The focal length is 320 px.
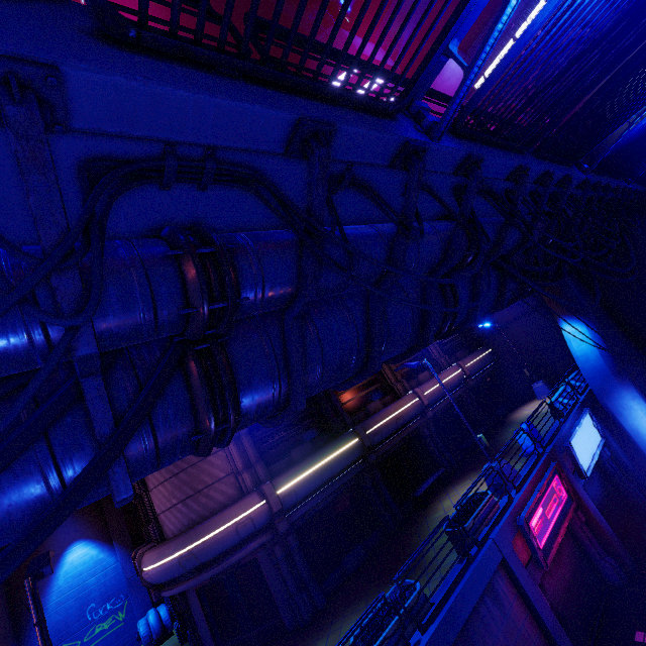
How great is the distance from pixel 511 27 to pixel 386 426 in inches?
1150

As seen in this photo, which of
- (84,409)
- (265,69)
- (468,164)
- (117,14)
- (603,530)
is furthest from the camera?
(603,530)

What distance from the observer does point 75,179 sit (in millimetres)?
2266

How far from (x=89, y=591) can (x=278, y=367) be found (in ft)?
80.0

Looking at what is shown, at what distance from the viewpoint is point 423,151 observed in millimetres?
3836

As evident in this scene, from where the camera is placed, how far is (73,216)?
250cm

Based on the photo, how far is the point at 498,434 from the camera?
19500 mm

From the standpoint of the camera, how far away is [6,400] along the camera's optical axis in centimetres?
249

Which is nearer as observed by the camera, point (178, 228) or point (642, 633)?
point (178, 228)

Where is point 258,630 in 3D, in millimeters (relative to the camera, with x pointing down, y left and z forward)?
(11144, 2324, 11711)

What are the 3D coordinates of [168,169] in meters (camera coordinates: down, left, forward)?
(-1.18, 1.19, 2.47)

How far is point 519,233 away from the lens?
23.9 ft

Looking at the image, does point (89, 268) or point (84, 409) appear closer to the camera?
point (89, 268)

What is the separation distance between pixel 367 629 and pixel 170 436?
327 inches

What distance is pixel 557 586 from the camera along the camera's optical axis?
35.7 feet

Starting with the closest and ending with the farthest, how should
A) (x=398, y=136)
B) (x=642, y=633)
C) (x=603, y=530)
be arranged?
(x=398, y=136) → (x=642, y=633) → (x=603, y=530)

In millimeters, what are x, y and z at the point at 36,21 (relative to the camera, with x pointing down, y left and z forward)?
(-1598, 1518, 1713)

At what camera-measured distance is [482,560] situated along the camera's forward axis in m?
9.02

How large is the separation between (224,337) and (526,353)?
81.1ft

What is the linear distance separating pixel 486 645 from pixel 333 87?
12236 mm

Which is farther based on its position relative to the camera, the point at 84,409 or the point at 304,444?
the point at 304,444

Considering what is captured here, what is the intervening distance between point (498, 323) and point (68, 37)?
25.3 m

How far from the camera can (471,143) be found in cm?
472
